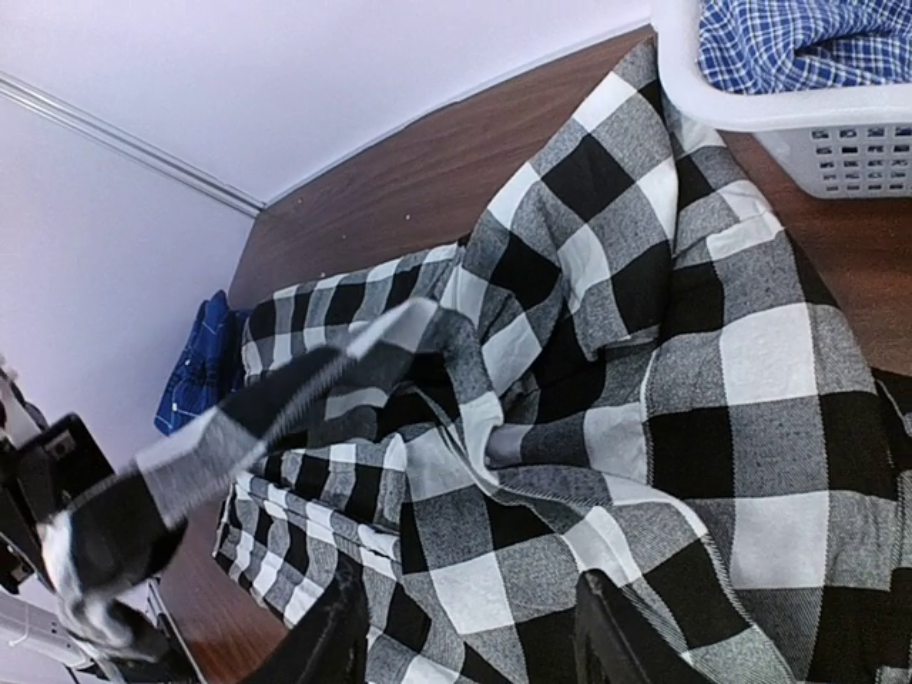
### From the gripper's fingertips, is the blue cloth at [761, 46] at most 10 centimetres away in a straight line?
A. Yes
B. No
B.

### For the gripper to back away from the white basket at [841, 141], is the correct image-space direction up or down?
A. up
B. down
B.

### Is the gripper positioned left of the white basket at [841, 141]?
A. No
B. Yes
B.

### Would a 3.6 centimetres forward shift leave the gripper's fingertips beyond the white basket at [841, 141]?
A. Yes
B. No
B.

